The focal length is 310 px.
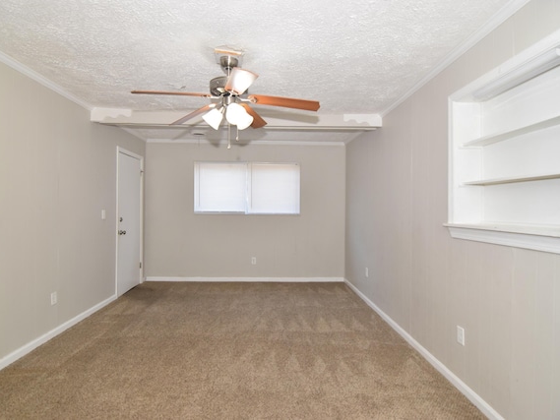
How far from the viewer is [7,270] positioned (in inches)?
92.1

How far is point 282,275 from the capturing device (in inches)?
206

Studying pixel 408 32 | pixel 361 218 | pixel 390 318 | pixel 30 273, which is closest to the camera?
pixel 408 32

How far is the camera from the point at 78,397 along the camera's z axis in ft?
6.58

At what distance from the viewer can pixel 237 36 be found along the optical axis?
6.62 feet

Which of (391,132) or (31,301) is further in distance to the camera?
(391,132)

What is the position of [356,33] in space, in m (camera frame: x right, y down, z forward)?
(0.49, -1.12, 1.97)

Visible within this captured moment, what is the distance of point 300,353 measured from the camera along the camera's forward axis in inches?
105

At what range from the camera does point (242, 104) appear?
2.15m

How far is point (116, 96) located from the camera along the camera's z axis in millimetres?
3124

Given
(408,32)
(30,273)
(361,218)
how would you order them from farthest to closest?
(361,218), (30,273), (408,32)

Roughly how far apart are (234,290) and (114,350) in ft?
6.95

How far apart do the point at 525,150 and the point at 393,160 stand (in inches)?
61.4

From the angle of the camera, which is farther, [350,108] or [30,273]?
[350,108]

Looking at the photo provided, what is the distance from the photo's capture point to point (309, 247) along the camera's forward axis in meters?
5.26

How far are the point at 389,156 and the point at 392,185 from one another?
0.33 metres

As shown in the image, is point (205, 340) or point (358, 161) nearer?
point (205, 340)

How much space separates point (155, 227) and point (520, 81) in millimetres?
4916

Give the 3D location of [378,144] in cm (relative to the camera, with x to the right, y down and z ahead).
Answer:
(119, -80, 377)

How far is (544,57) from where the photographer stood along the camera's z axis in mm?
1523

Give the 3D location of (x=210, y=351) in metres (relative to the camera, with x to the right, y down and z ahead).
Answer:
(-0.61, 1.24, 2.68)

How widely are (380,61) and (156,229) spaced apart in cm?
422

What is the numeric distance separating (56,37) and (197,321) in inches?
111
